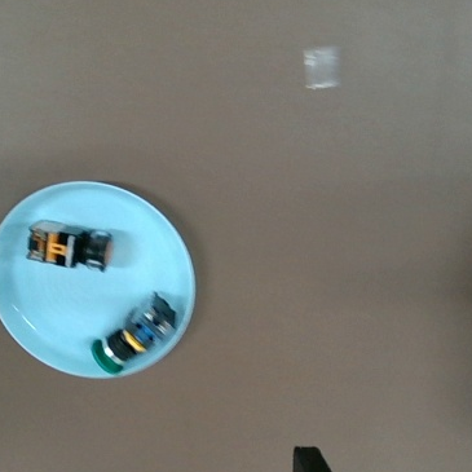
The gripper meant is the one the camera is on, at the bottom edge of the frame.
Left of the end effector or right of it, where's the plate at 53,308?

left

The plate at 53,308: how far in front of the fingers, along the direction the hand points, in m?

0.308

